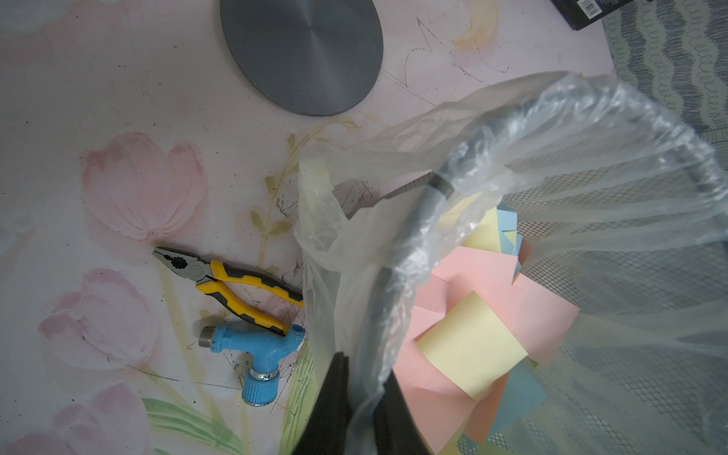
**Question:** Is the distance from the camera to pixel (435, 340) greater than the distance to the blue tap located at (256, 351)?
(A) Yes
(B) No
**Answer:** B

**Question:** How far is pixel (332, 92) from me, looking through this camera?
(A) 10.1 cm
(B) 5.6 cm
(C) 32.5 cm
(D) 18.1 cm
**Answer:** C

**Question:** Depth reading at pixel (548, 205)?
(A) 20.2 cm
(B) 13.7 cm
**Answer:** A

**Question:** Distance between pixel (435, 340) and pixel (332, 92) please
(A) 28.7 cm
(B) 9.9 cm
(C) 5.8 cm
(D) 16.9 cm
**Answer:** A

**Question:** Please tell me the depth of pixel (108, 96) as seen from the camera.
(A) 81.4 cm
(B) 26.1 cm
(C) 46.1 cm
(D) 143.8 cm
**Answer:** B

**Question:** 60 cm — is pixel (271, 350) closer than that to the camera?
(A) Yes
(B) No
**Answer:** A

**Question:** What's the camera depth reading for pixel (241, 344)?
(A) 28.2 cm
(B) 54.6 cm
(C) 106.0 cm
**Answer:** A

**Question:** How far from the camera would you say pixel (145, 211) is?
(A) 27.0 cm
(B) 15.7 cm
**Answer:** A

